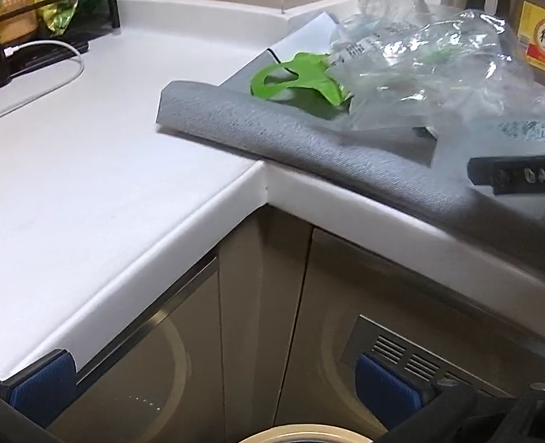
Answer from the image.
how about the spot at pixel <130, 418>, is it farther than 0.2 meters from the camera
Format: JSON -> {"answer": true}
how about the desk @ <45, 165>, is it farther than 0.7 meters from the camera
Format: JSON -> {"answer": false}
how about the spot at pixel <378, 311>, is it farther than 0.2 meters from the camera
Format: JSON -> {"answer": true}
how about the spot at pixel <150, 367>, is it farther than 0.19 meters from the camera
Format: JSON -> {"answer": true}
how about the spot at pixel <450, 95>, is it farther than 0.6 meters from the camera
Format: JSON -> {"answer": false}
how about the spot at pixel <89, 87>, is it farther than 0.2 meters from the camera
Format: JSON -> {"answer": true}
